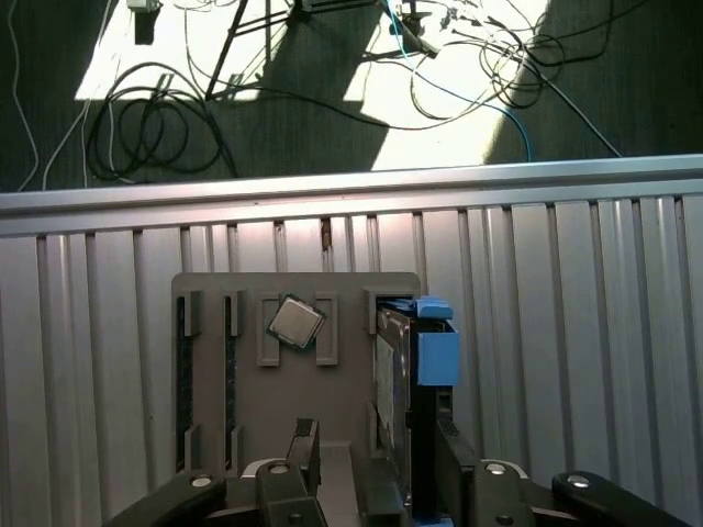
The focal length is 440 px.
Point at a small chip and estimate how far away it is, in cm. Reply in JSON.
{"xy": [297, 324], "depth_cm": 35.0}
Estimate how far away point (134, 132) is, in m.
1.200
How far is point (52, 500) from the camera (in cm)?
35.6
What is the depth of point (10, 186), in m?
1.187
